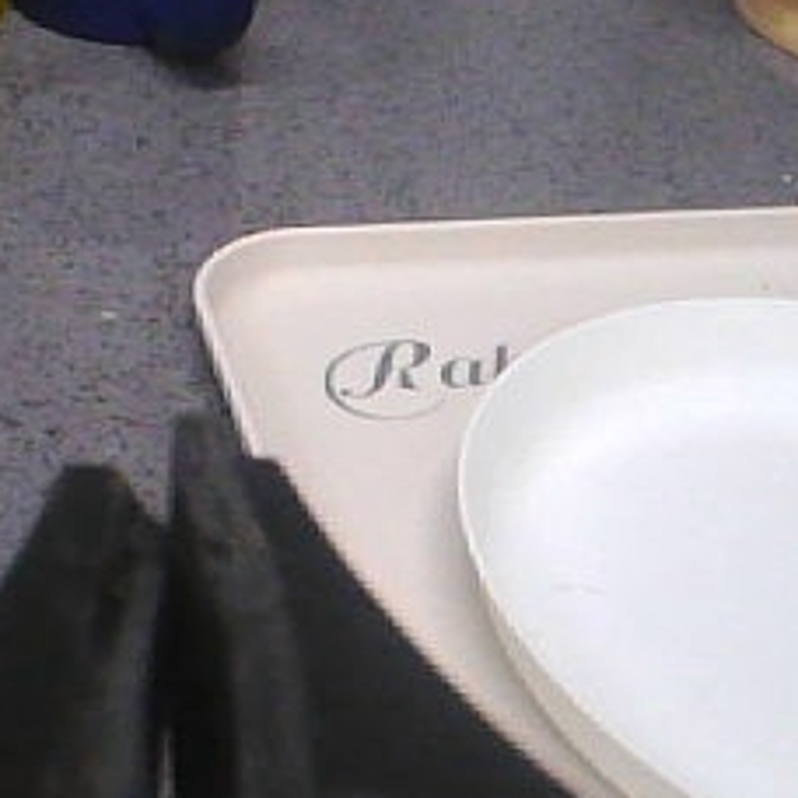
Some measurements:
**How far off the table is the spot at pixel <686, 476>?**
~0 mm

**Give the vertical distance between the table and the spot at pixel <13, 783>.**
~178 mm

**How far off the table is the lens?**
~239 mm

